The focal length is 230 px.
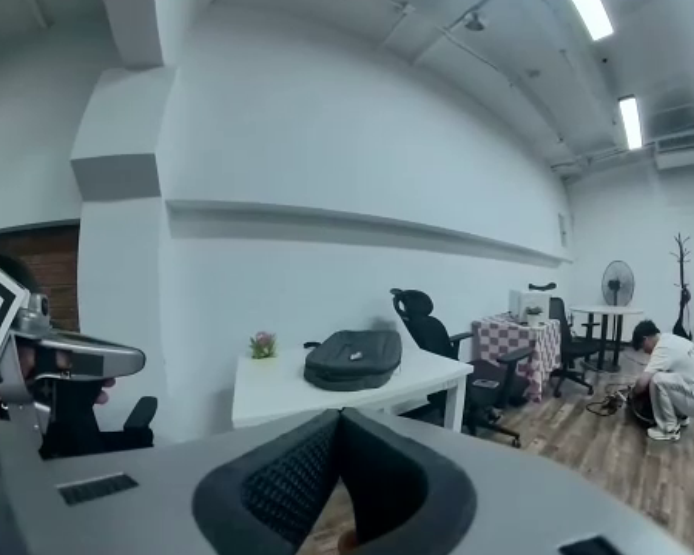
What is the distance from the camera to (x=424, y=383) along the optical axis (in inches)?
26.25

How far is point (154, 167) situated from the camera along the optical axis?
29.71 inches

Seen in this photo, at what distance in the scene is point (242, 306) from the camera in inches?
45.12

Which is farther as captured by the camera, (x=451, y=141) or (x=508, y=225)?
(x=508, y=225)

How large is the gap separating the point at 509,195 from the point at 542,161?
1.754 m

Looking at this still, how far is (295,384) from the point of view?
664mm

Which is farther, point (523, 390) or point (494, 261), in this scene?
point (494, 261)

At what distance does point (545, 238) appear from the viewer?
2590 mm

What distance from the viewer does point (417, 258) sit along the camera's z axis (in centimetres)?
168.1

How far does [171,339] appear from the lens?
3.194 feet

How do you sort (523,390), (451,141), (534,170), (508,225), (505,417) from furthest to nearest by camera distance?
(534,170), (508,225), (451,141), (505,417), (523,390)

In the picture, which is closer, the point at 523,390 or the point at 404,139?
the point at 523,390

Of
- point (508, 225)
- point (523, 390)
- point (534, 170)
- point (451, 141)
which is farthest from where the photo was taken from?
point (534, 170)

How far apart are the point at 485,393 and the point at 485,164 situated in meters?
2.049

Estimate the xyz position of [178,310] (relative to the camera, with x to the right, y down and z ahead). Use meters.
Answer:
(-0.841, 0.155, 1.001)

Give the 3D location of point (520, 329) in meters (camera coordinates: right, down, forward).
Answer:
(1.349, 0.383, 1.537)

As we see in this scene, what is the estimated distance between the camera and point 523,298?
1.643 metres

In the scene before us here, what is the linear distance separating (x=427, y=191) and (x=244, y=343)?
1537 mm

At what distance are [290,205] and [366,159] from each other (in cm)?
58.7

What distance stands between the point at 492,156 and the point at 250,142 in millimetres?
2321

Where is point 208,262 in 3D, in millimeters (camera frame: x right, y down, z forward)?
(-699, -82, 1082)

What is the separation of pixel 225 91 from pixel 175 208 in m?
0.706

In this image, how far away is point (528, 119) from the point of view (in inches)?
87.77
